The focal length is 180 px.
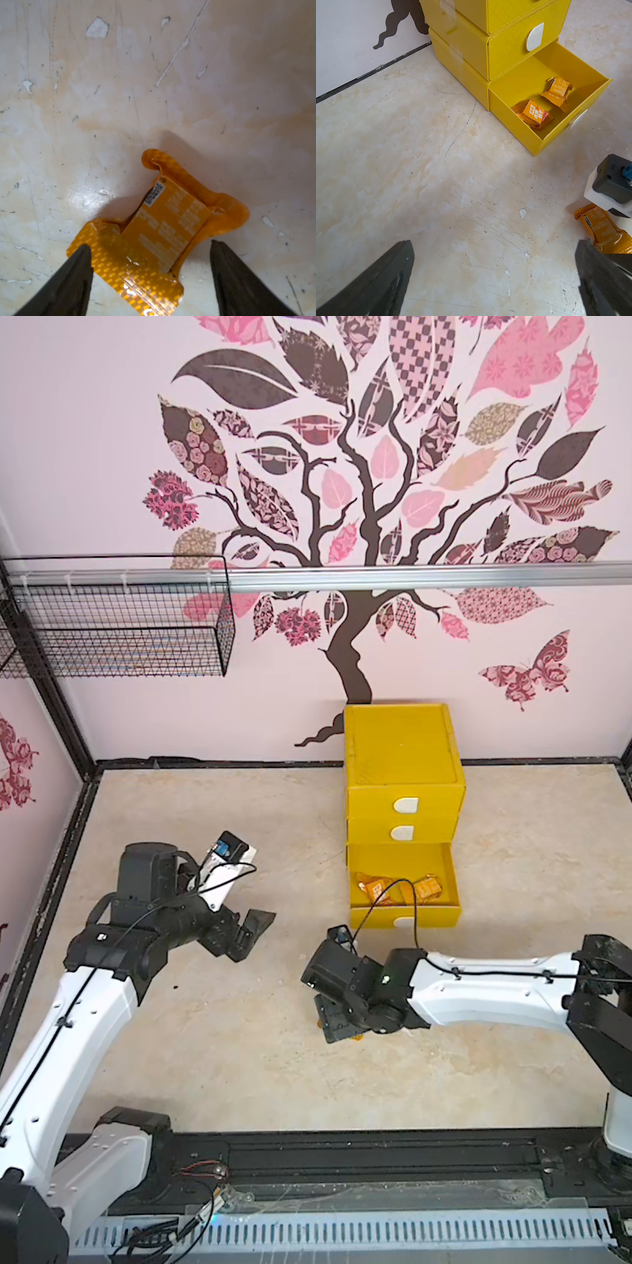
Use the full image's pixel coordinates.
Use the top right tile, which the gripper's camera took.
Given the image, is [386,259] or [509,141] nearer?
[386,259]

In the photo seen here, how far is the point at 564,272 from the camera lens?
243 millimetres

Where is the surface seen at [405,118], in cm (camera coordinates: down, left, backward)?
(-7.8, 13.9, -37.5)

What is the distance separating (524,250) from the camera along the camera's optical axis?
0.848 feet

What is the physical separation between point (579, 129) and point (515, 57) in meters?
0.18

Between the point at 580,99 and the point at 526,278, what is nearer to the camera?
the point at 526,278

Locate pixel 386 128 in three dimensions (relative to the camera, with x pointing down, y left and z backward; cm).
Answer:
(-5.6, 17.2, -36.8)

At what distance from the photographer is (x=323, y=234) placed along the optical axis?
29.9 centimetres

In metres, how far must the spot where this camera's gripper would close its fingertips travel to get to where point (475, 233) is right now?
0.19

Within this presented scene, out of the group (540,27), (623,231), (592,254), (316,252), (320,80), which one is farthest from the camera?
(320,80)

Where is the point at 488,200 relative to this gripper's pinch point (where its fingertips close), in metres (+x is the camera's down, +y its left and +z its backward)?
(0.019, -0.016, -0.196)

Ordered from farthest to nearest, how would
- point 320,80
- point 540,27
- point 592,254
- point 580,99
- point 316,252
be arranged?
point 320,80 → point 580,99 → point 316,252 → point 540,27 → point 592,254

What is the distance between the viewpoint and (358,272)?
0.27 meters

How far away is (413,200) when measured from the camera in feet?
1.00

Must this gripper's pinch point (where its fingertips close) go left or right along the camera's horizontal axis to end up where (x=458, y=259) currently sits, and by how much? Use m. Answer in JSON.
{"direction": "left", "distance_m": 0.029}

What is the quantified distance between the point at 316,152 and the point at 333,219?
0.444ft

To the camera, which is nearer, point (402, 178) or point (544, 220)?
point (544, 220)

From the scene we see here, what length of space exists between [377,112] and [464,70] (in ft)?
0.66

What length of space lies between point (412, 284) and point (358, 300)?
0.23 metres

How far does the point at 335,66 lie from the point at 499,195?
1.496 ft

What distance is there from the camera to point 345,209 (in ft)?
1.02

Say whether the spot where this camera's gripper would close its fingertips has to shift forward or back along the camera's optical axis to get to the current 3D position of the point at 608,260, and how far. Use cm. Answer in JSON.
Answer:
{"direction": "back", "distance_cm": 2.2}

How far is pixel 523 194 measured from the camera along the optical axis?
0.954 ft

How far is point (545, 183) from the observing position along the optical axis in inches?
11.56

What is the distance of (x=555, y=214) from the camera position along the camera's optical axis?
273 mm

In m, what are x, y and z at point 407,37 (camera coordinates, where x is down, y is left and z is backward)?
(-0.294, 0.170, -0.466)

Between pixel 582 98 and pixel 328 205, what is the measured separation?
0.51m
